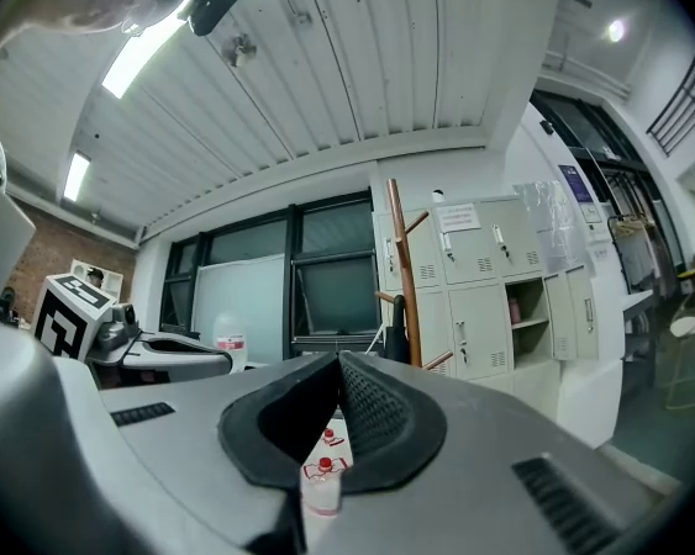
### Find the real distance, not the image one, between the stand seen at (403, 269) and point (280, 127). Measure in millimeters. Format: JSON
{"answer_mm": 1748}

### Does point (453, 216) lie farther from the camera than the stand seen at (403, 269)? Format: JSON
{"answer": true}

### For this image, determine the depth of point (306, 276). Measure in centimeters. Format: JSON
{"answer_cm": 190.9}

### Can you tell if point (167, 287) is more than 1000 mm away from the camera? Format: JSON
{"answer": true}

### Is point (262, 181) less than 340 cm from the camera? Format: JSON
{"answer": true}

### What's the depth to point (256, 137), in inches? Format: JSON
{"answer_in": 54.8}

